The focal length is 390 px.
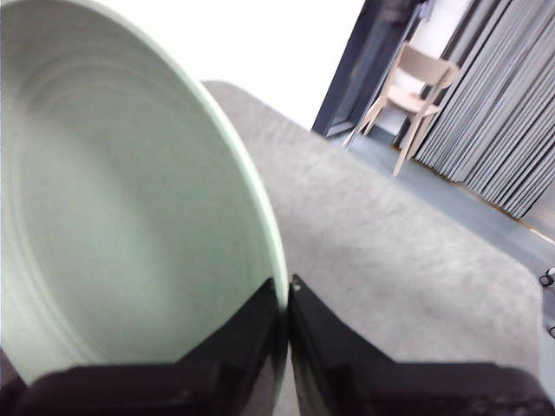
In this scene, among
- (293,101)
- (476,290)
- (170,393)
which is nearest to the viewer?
(170,393)

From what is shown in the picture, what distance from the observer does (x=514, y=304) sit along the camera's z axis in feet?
2.010

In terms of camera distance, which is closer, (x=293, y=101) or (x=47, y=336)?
(x=47, y=336)

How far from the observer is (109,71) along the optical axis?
0.140m

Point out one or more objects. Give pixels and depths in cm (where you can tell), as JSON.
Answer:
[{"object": "green plate", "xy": [131, 217], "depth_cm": 16.3}, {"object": "chair", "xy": [416, 78]}]

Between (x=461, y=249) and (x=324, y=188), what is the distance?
261mm

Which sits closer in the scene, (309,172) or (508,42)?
(309,172)

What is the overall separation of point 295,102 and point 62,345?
119.9 centimetres

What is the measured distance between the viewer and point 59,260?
184 millimetres

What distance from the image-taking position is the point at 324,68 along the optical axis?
134.9 cm

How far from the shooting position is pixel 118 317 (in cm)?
18.0

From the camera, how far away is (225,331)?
92 mm

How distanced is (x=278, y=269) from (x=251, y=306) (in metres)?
0.014

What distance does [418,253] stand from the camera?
626 millimetres

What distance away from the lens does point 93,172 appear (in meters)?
0.163

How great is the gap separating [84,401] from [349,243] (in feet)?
1.771

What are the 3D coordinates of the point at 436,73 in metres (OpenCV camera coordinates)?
(0.972, -0.866, 2.527)

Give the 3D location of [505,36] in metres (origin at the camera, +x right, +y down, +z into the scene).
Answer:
(1.470, -1.146, 2.631)
